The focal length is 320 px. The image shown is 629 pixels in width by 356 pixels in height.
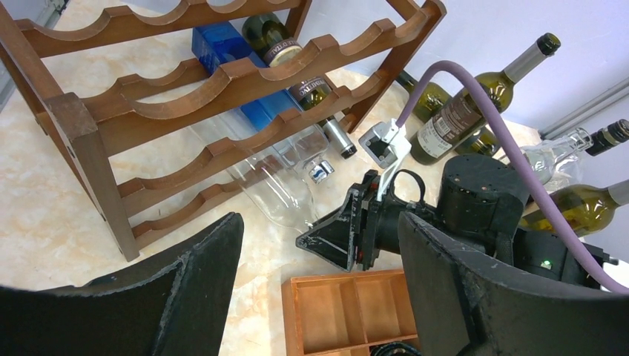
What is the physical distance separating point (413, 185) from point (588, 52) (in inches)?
20.06

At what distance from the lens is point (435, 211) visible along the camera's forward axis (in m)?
0.315

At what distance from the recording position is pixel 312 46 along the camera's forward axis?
0.285 meters

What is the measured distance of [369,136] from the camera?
0.322 meters

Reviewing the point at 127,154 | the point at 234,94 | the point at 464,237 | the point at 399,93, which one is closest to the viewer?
the point at 234,94

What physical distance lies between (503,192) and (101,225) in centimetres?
43.9

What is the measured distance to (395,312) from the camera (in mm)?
479

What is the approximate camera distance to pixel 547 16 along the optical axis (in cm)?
62.5

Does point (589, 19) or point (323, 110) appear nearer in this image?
point (323, 110)

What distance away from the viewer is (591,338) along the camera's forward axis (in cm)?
4.8

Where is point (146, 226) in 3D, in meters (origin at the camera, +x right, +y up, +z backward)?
(-0.201, -0.056, -0.370)

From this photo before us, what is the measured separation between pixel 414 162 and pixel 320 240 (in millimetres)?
342

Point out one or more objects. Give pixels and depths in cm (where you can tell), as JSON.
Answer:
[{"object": "blue box", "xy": [222, 44], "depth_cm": 49.2}, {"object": "clear glass wine bottle", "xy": [285, 182]}, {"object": "dark bottle", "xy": [274, 41], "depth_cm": 55.0}]

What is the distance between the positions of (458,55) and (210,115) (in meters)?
0.640

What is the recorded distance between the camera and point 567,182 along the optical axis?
484 mm

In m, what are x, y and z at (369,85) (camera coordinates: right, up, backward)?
(0.076, 0.140, -0.487)

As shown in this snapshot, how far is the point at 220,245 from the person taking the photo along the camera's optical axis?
117 millimetres

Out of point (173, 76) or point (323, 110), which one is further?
point (173, 76)
